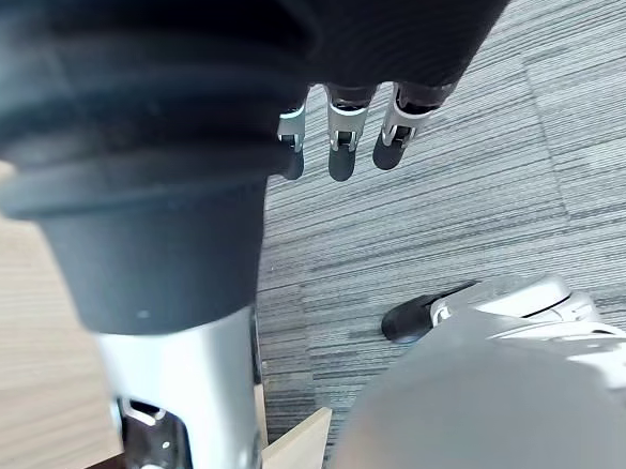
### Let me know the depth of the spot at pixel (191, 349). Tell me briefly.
It's about 6.2 centimetres away.

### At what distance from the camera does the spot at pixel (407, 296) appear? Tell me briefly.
I'd estimate 60.3 centimetres.

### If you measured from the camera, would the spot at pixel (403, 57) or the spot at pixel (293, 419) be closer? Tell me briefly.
the spot at pixel (403, 57)

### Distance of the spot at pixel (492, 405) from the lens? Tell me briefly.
It's about 14.1 centimetres away.

